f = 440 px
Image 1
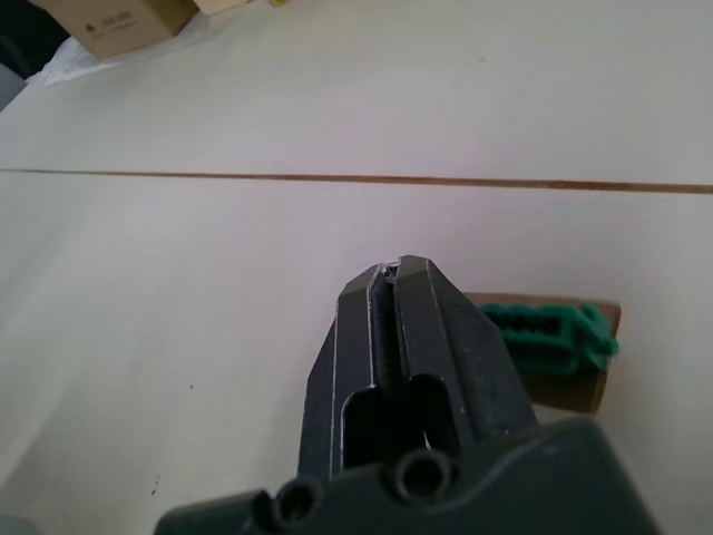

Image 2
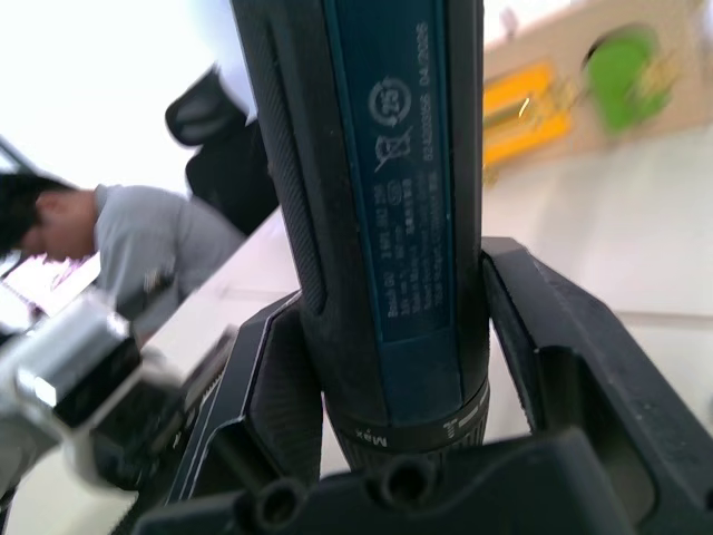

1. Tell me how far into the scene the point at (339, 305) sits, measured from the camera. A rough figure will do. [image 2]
Approximately 67mm
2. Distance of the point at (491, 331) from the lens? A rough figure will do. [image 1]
Approximately 67mm
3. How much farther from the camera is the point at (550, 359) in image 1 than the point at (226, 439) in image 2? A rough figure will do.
27mm
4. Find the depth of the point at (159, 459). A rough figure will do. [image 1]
Approximately 156mm
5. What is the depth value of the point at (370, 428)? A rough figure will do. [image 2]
Approximately 82mm
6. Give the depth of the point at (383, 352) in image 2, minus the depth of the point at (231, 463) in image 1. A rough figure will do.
-71mm
